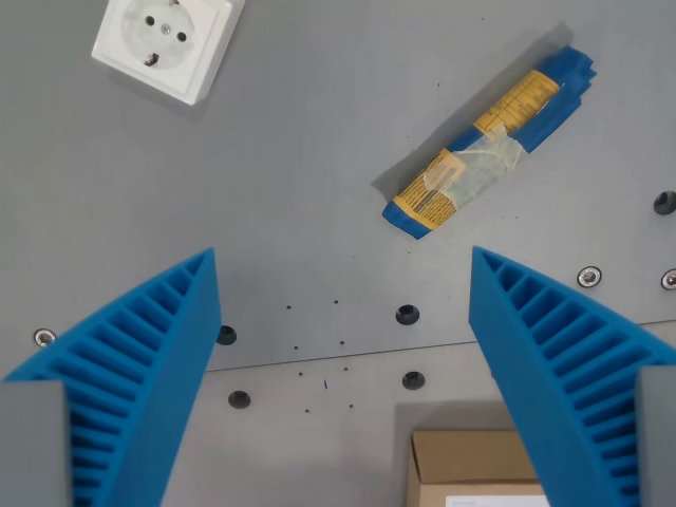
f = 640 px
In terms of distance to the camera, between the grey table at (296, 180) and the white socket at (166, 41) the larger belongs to the grey table.
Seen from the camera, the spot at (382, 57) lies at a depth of 40.4 centimetres.
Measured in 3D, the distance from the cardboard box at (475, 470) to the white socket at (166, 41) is 36.9 centimetres.
